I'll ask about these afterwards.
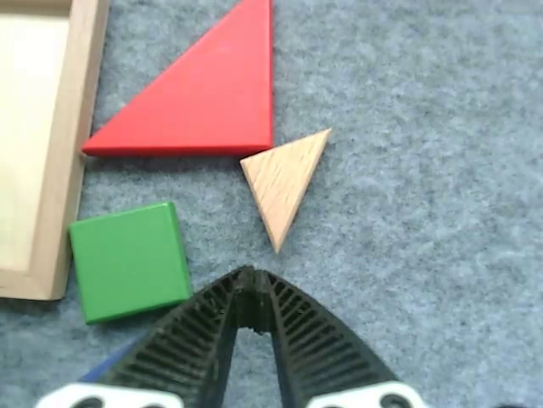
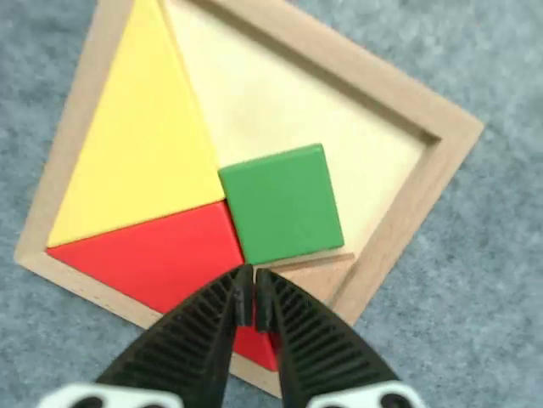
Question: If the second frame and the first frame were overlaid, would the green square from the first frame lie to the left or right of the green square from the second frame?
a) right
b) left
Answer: b

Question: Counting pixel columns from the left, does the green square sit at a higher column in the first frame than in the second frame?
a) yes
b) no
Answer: b

